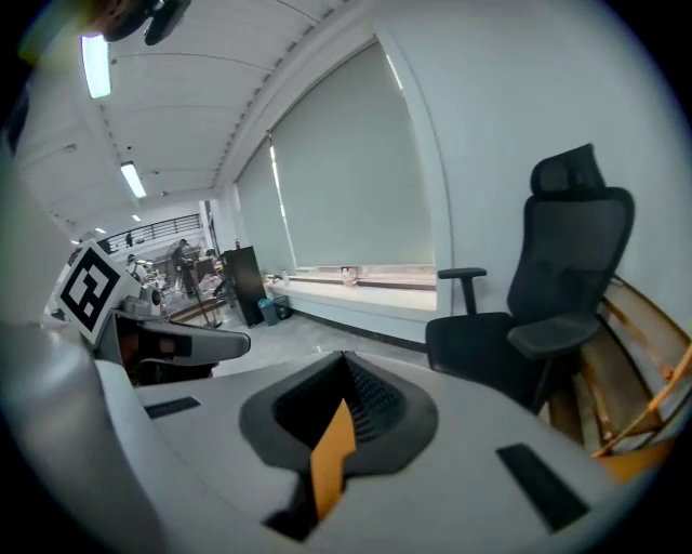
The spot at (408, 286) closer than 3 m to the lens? Yep.
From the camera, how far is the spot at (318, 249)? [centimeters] ~166.2 cm.
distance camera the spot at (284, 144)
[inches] ~59.5 in.
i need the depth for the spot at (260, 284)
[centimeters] ~201.1 cm.
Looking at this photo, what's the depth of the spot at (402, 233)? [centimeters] ~105.3 cm.
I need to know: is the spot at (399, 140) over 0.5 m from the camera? Yep.
